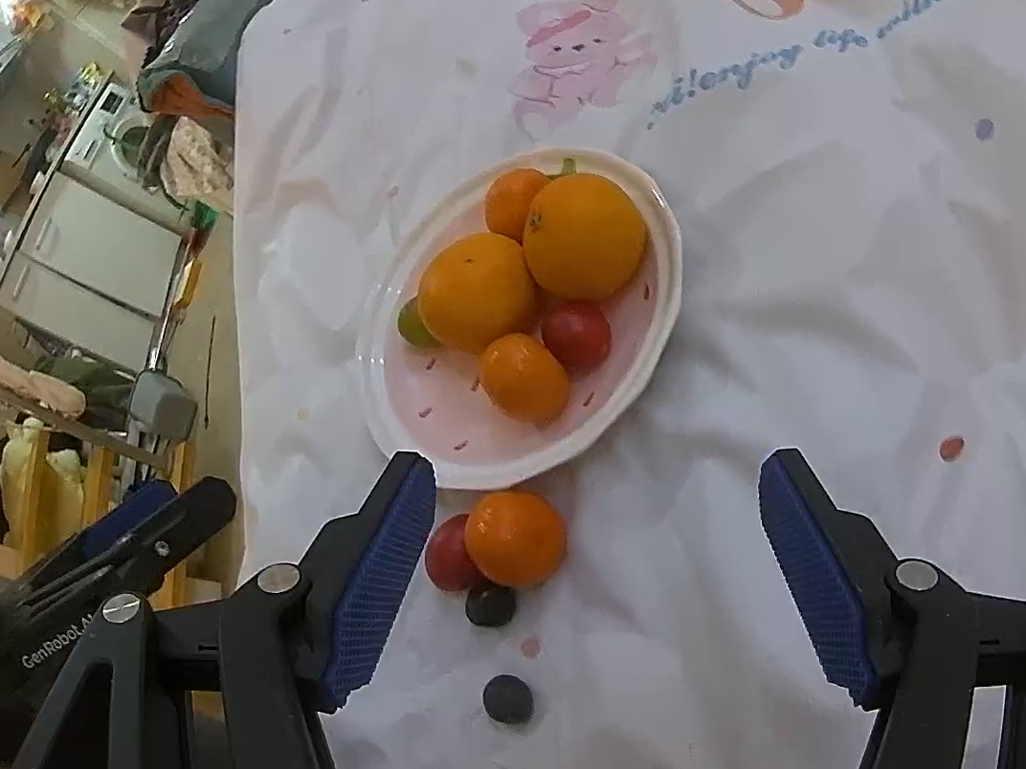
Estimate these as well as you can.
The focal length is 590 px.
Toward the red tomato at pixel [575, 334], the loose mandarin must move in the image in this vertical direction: up.
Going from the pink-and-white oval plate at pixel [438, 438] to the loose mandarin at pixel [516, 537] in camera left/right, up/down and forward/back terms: 5.0 cm to the right, 2.6 cm down and 6.9 cm back.
